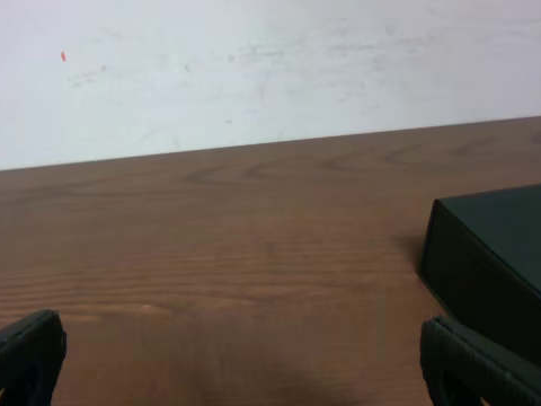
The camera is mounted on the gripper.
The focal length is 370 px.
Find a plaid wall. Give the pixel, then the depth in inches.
I can't find the plaid wall in this picture.
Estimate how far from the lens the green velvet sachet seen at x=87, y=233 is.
I can't see the green velvet sachet here.
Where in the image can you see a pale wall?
x=218, y=68
